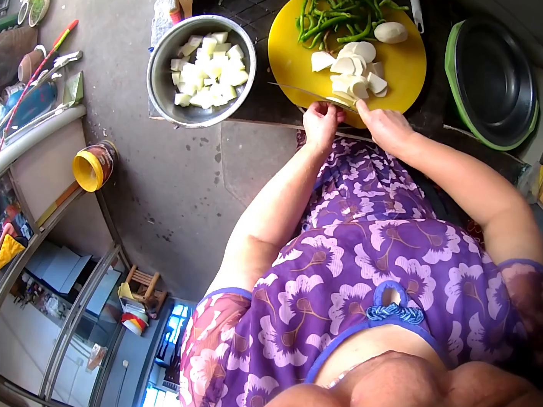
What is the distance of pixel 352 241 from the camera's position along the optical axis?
0.735 ft

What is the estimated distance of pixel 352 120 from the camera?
466 mm

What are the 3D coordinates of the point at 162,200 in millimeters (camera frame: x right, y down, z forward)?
(-901, -29, 1803)

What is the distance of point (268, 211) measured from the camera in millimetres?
378

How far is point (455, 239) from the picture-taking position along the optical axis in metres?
0.176

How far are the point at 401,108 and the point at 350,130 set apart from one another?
136 millimetres

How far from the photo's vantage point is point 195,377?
0.494ft

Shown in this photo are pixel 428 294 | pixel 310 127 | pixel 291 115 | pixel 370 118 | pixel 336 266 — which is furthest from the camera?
pixel 291 115

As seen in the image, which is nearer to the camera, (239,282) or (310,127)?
(239,282)

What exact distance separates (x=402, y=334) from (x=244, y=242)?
0.253 meters

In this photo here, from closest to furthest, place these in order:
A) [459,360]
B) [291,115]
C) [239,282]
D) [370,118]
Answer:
[459,360]
[239,282]
[370,118]
[291,115]

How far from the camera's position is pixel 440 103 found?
44.4 cm

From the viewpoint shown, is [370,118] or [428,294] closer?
[428,294]

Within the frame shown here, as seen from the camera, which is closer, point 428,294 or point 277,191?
point 428,294

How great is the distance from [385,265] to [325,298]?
66 mm

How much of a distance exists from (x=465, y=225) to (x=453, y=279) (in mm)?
204

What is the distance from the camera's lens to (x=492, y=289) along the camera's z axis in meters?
0.126

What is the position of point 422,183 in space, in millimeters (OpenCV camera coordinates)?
(281, -40, 376)

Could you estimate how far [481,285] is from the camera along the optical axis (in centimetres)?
13.4

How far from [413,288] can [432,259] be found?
0.034 meters

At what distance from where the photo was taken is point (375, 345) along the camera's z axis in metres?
0.162

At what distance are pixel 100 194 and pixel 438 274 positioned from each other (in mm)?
2386

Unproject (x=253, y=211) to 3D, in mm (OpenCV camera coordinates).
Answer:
(-30, 13, 384)
